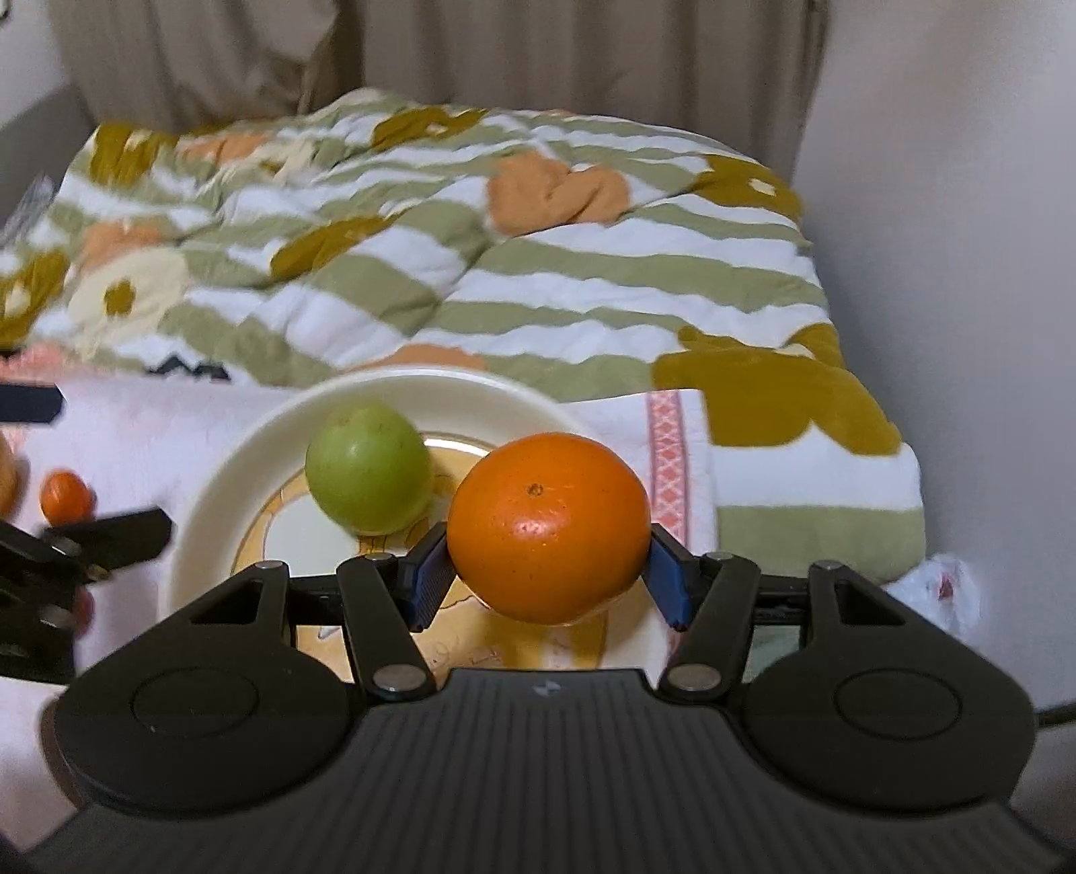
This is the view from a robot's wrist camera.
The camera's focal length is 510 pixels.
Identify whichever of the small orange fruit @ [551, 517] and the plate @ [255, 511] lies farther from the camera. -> the plate
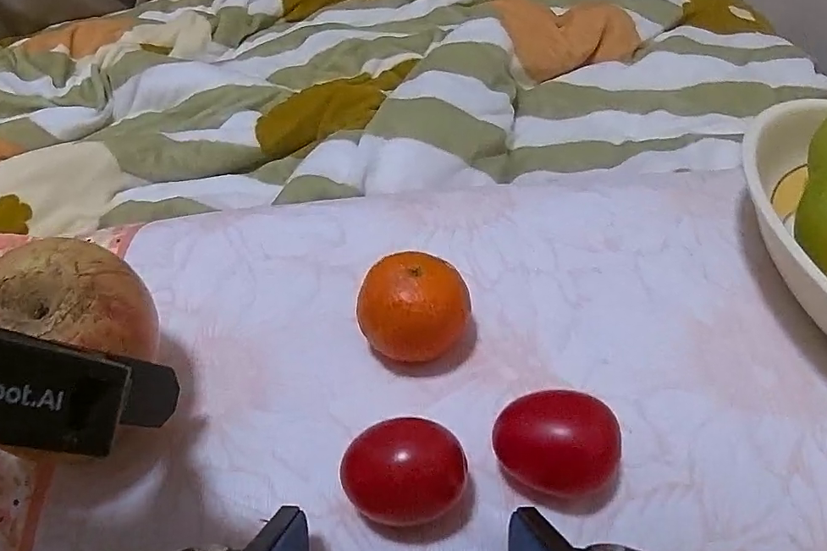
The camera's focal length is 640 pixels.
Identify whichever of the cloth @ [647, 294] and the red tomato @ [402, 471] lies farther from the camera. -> the cloth
